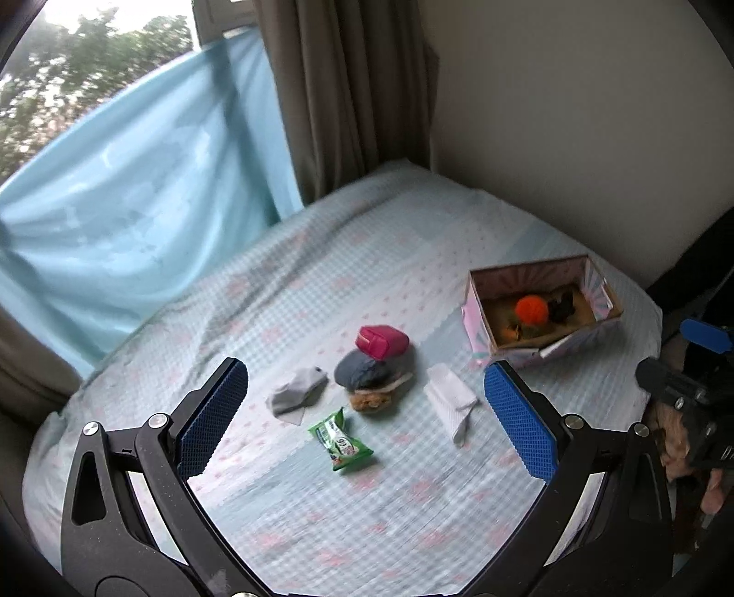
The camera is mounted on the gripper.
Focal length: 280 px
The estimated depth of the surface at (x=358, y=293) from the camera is 65.2 cm.
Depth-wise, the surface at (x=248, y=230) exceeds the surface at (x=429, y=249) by 29.2 cm.
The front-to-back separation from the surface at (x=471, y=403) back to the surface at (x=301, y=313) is 18.4 cm.
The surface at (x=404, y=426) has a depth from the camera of 45.2 cm.
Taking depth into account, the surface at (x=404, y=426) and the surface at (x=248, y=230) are 88.3 cm apart.
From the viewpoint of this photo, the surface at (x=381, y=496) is 36.9 cm away.
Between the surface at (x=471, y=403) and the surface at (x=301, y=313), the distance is 40.9 cm.
